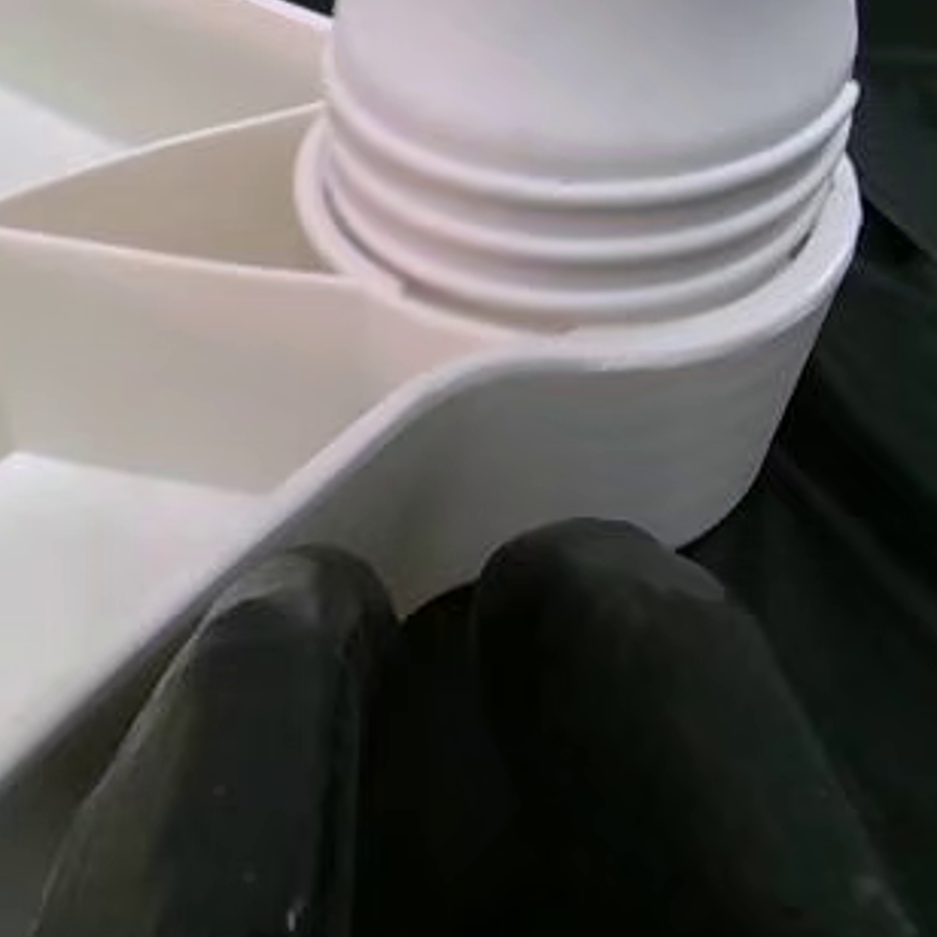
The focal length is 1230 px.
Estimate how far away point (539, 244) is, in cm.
10.4
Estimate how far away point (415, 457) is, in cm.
10.2
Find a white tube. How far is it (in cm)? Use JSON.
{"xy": [594, 44], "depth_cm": 9.4}
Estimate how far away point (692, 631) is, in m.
0.072
